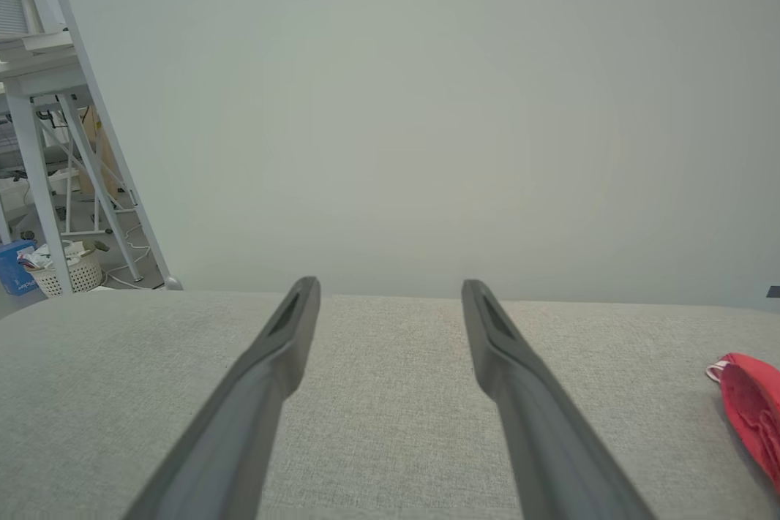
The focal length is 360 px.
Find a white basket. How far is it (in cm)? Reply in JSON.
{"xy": [84, 270], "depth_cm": 138.5}
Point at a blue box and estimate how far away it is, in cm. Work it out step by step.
Position in the image: (16, 279)
Opposite edges: (9, 243), (27, 291)
Size in the image = √((27 − 9)² + (291 − 243)²) = 51 px
Physical size ≈ 22.3 cm
Distance = focal length × physical size ÷ size in the image = 360 × 22.3 ÷ 51 = 157.4 cm
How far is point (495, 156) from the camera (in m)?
0.534
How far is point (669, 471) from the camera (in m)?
0.215
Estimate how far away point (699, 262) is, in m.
0.515
